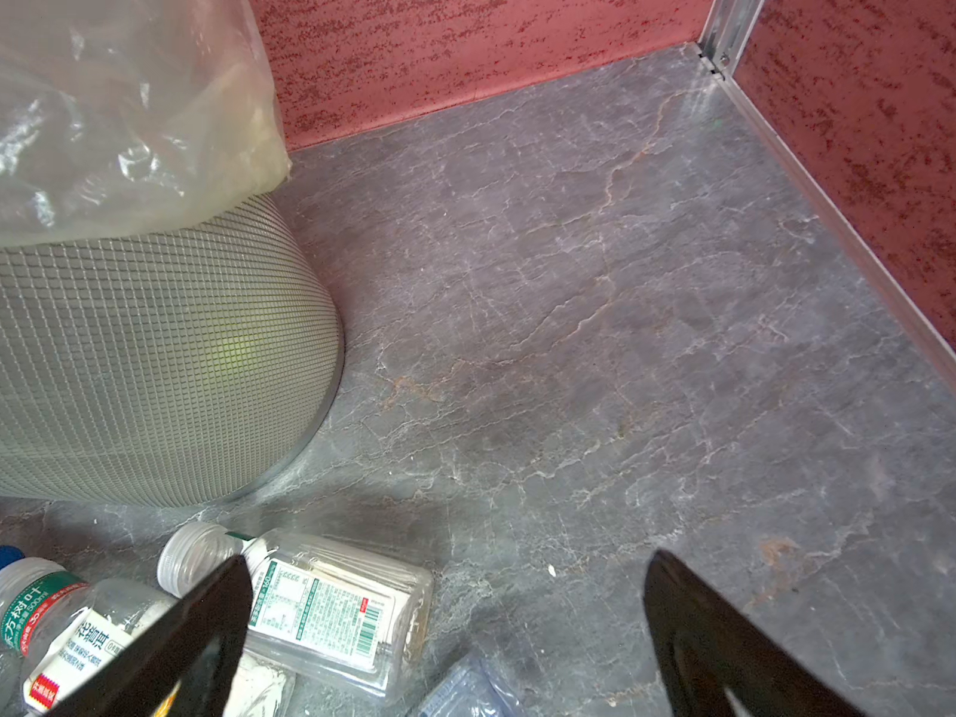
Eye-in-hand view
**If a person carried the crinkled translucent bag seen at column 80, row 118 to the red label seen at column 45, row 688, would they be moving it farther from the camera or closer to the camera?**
farther

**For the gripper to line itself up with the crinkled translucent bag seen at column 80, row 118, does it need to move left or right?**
left

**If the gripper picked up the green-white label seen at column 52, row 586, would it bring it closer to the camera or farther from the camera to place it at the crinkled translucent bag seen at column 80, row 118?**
closer

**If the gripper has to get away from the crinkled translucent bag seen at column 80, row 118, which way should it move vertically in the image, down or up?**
down

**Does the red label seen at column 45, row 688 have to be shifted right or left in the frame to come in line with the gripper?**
right

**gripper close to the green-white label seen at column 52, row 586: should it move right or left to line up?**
left

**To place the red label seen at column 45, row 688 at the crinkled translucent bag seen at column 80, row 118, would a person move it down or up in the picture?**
up

